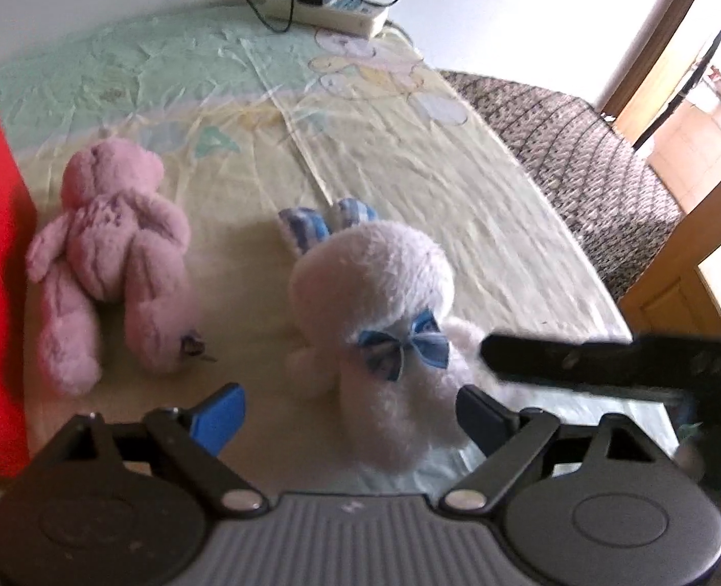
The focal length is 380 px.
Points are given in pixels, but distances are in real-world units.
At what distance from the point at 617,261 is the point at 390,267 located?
799 mm

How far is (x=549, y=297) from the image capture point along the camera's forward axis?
25.8cm

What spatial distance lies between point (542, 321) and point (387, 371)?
5.83 inches

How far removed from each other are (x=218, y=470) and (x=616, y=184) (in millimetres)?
861

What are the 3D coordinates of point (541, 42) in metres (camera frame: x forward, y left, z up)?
(0.683, -0.433, 0.595)

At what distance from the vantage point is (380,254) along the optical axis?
154 millimetres

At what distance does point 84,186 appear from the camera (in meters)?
0.16

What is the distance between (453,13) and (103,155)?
27.47 inches

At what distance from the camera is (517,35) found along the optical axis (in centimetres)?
65.2

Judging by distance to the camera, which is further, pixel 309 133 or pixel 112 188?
pixel 309 133

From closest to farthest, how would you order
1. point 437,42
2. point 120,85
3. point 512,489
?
point 512,489 → point 120,85 → point 437,42

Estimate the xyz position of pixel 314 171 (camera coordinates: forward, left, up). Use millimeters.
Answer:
(269, 34, 89)

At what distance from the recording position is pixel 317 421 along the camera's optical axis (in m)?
0.18

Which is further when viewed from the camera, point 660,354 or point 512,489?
point 660,354

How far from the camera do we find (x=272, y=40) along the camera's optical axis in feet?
1.24

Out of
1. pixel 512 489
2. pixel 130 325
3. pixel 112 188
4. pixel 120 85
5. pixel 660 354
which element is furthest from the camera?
pixel 120 85

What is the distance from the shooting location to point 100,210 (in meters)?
0.17

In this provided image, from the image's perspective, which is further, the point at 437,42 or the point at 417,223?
the point at 437,42

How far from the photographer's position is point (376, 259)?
0.15 metres

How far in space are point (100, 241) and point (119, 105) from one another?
0.21 meters

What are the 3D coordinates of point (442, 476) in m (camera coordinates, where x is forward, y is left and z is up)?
(0.179, -0.043, -0.095)

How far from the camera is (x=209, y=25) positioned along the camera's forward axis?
1.252 feet

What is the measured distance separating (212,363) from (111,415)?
6.3 centimetres
